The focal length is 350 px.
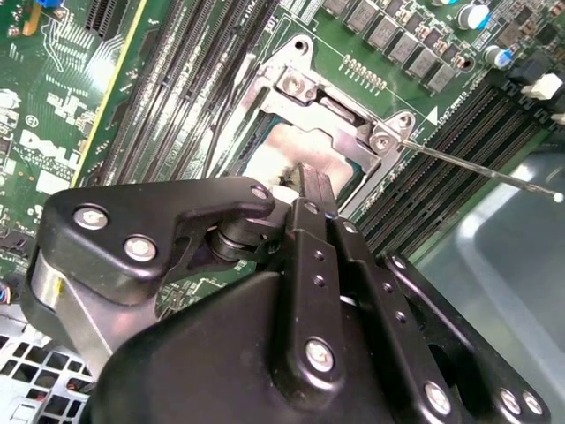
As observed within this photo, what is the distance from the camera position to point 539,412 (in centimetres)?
8.1

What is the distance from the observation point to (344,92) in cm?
14.8

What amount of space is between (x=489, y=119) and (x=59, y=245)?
0.547ft

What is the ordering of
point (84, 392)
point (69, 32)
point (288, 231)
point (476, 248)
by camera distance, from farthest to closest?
point (84, 392), point (476, 248), point (69, 32), point (288, 231)

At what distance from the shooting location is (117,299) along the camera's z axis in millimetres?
68

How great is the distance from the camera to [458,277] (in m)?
0.172

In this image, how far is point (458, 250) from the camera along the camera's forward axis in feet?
0.589

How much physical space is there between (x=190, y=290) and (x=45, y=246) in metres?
0.145

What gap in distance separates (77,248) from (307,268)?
4.9 cm

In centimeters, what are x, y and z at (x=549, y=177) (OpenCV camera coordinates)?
(12.3, -1.5, 15.8)

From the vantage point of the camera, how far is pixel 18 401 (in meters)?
0.211

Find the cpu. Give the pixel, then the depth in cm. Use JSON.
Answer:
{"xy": [280, 146], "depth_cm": 15.3}

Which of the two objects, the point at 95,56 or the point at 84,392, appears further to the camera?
the point at 84,392

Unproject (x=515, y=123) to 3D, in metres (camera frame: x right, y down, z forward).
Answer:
(0.104, -0.039, 0.154)

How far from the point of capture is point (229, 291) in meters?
0.077

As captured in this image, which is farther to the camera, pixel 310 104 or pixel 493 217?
pixel 493 217

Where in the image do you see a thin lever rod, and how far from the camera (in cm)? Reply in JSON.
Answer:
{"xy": [480, 169], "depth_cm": 11.3}

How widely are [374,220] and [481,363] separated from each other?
9.9cm

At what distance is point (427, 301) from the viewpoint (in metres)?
0.107
